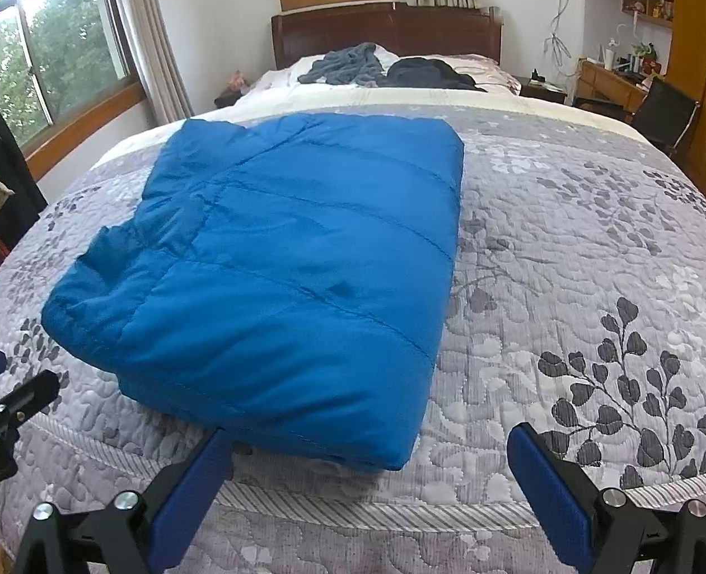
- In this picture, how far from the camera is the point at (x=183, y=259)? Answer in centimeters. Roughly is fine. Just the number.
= 16
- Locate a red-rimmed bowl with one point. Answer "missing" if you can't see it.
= missing
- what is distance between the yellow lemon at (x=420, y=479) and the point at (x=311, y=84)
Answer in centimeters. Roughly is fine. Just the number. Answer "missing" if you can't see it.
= missing
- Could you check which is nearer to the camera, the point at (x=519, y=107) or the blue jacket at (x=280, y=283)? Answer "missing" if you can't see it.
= blue jacket at (x=280, y=283)
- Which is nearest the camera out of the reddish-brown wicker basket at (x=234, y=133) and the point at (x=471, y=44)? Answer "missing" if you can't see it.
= missing
